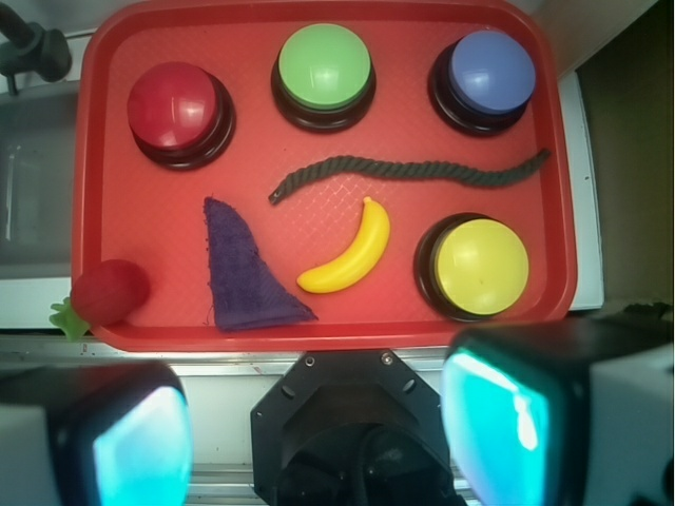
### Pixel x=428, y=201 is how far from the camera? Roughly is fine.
286 mm

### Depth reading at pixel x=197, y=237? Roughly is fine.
282 mm

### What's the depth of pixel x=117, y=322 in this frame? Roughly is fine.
273 mm

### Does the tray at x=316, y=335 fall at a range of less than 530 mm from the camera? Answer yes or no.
yes

